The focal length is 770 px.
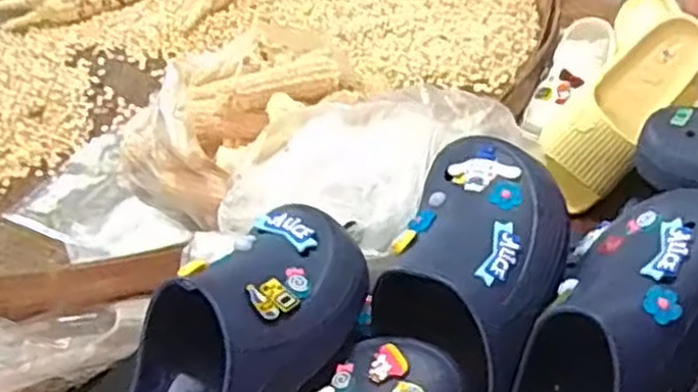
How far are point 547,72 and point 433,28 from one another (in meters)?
0.24

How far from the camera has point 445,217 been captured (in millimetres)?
611

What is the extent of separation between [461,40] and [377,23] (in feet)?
0.50

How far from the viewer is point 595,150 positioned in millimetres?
851

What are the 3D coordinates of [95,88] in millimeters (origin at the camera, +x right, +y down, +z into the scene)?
(-365, -153, 1137)

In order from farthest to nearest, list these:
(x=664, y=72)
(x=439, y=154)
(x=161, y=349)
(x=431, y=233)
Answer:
(x=664, y=72), (x=439, y=154), (x=431, y=233), (x=161, y=349)

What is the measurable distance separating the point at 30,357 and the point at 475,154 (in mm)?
442

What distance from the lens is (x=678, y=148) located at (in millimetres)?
760

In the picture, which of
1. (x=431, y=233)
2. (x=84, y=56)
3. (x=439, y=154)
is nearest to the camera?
(x=431, y=233)

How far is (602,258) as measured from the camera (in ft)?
1.85

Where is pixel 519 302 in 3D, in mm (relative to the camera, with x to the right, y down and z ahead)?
(125, 78, 552)

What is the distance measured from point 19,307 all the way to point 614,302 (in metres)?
0.55

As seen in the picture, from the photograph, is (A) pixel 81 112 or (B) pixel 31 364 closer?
(B) pixel 31 364

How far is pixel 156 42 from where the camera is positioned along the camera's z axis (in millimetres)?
1216

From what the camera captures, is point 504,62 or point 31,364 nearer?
point 31,364

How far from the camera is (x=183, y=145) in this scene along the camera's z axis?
2.522ft

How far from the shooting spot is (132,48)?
1.21 m

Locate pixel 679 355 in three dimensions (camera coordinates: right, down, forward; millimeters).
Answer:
(218, 105, 492)

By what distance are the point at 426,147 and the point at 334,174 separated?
85 mm

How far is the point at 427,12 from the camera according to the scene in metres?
1.21

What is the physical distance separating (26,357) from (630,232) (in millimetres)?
535

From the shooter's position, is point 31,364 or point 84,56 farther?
point 84,56

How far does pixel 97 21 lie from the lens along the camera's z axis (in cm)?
128.6
